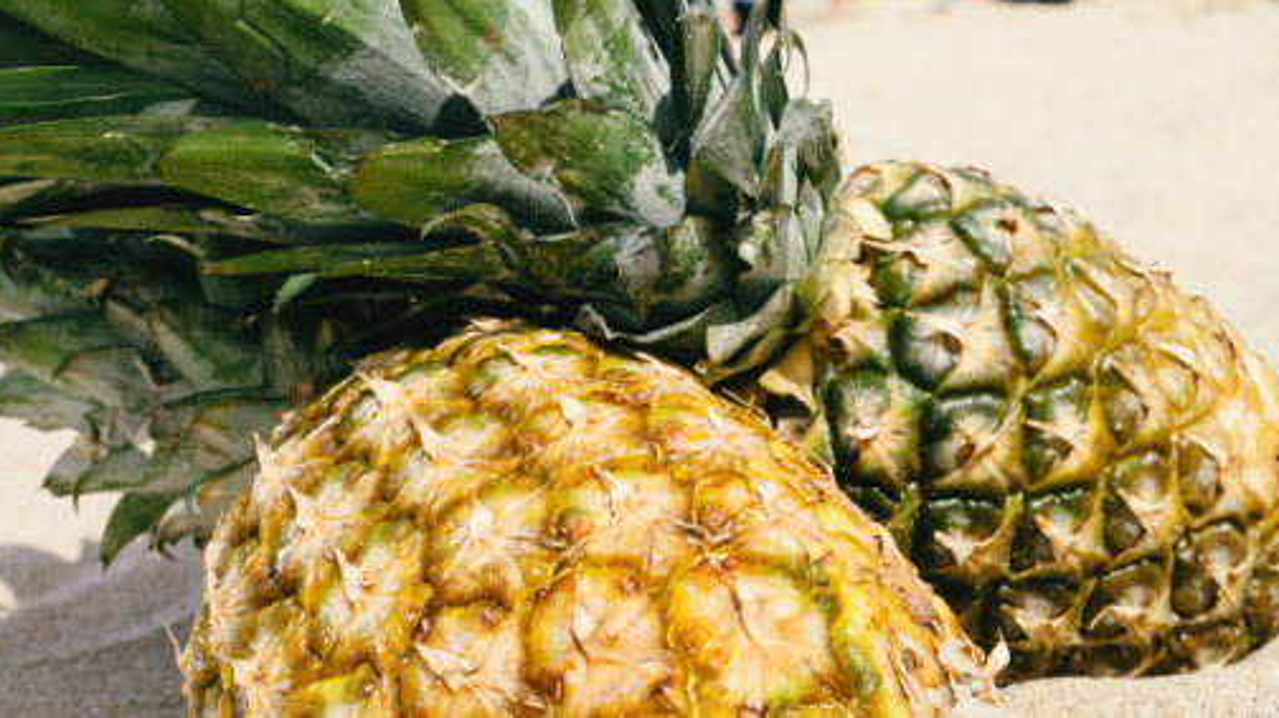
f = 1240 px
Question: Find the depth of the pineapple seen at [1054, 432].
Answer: About 29.9 centimetres.

